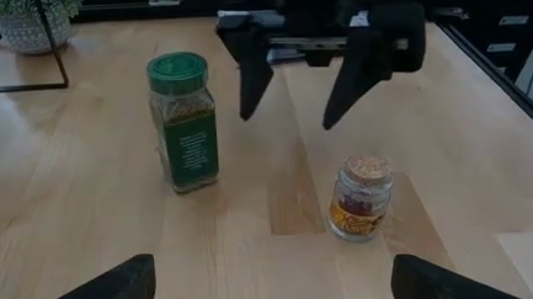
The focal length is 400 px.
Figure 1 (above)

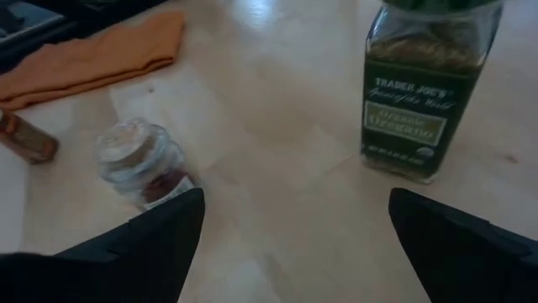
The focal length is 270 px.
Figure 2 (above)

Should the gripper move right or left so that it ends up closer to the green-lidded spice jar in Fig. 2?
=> Right
